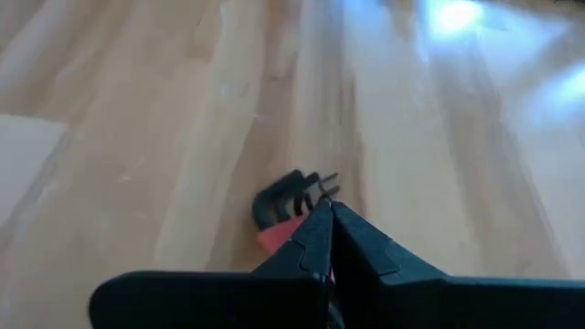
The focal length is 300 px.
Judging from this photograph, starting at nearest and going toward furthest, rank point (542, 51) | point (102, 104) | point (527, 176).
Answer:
point (102, 104)
point (527, 176)
point (542, 51)

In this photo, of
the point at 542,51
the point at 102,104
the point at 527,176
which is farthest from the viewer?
the point at 542,51

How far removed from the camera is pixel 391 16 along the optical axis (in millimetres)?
217

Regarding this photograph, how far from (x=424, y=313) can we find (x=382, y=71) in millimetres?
171

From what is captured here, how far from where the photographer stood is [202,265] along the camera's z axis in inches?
4.24

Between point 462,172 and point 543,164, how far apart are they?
58 mm

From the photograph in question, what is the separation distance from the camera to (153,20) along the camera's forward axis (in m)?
0.169

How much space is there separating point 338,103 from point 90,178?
121 millimetres

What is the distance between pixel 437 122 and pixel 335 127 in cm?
6.4

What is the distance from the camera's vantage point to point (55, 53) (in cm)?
14.5

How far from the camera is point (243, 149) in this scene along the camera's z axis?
5.35 inches

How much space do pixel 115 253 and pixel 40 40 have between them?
122 mm

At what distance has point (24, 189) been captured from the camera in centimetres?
11.1

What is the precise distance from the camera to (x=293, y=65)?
0.567 ft

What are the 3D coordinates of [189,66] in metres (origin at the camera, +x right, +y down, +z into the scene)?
(-0.057, -0.054, 0.158)

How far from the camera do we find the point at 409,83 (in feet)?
0.608

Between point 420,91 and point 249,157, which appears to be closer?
point 249,157

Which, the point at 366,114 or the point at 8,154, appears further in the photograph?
the point at 366,114

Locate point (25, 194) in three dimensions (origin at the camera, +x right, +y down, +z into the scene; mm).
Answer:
(-102, 10, 111)

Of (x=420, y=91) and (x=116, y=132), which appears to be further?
(x=420, y=91)

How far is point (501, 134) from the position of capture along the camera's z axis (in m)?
0.177

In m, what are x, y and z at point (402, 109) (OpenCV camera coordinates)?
(0.063, -0.034, 0.173)

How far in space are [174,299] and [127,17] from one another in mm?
184
